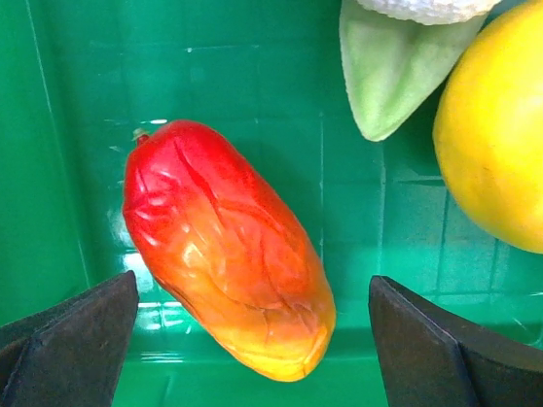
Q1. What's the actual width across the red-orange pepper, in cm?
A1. approximately 4.9 centimetres

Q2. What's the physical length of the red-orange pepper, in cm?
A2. approximately 9.7 centimetres

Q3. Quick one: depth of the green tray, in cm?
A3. approximately 14.8 centimetres

